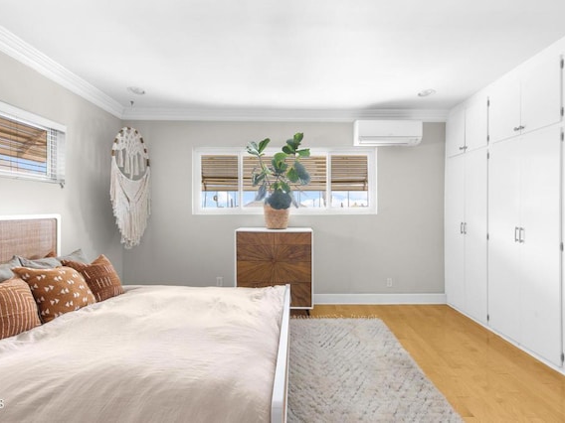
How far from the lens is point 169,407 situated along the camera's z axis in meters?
1.19

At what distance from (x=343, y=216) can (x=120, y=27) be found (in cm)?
326

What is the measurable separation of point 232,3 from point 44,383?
2.20 metres

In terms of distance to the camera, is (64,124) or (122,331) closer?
(122,331)

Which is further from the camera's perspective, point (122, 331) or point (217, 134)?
point (217, 134)

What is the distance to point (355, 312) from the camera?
4258 mm

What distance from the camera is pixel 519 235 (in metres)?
3.14

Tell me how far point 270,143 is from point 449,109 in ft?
7.62

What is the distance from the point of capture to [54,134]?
331 centimetres

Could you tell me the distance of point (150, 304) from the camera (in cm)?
229

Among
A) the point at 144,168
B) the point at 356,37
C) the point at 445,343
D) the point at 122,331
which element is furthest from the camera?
the point at 144,168

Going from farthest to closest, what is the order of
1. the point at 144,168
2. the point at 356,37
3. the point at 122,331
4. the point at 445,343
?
the point at 144,168
the point at 445,343
the point at 356,37
the point at 122,331

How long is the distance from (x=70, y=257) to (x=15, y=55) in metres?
1.62

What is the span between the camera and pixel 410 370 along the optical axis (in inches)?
105

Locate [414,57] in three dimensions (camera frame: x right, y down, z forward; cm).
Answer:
(109, -129, 297)

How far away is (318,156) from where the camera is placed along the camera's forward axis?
4.79m

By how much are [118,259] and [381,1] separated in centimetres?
403

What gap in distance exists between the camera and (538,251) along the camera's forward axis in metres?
2.90

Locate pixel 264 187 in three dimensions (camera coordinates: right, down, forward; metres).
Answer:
(-0.24, -0.31, 4.54)

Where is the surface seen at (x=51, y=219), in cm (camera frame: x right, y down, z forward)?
(-206, 7, 316)

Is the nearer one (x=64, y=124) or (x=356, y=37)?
(x=356, y=37)

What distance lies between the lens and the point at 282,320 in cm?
222

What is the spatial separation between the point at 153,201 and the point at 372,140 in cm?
290
